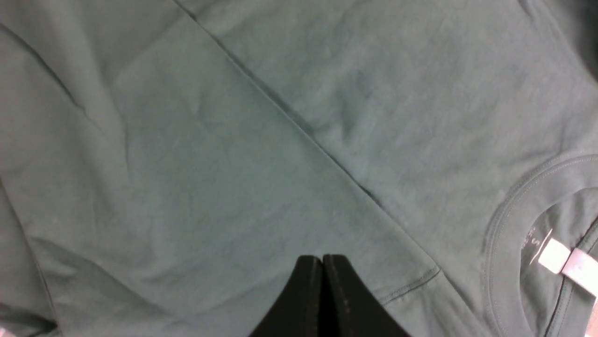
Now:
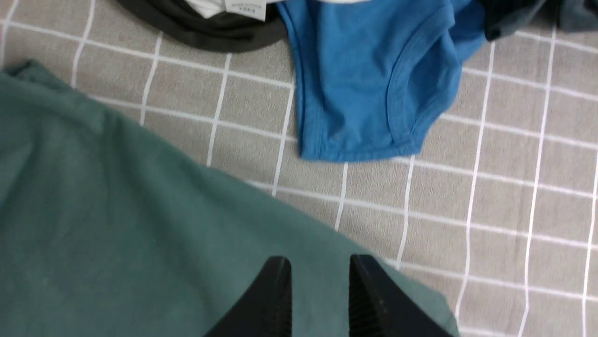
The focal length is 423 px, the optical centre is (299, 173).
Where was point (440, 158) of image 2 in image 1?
out of view
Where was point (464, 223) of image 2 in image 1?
out of view
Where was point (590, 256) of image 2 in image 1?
out of view
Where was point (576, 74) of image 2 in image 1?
out of view
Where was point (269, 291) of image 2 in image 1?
on the gripper
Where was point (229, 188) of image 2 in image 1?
out of view
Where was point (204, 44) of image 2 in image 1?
out of view
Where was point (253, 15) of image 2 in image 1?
out of view
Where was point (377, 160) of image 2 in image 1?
out of view
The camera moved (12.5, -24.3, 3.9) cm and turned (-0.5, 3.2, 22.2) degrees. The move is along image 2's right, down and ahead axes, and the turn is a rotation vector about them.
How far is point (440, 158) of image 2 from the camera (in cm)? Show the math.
Same point in image 1: out of view, so can't triangulate
Depth: about 33.6 cm
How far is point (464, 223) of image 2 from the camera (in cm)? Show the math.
Same point in image 1: out of view, so can't triangulate
Depth: about 33.5 cm
